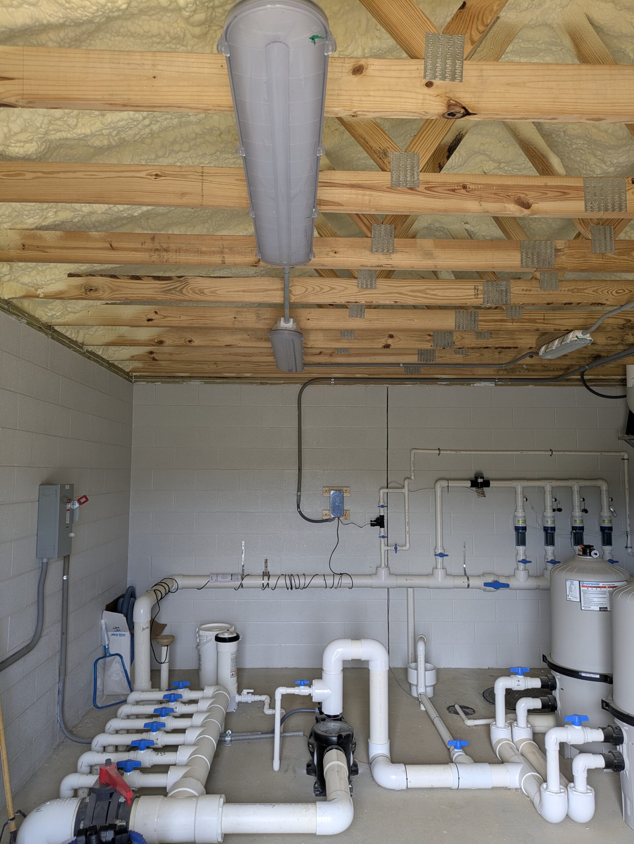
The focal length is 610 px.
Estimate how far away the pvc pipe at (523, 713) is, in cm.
395.9
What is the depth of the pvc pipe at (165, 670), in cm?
501.2
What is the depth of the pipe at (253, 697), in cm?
464.8
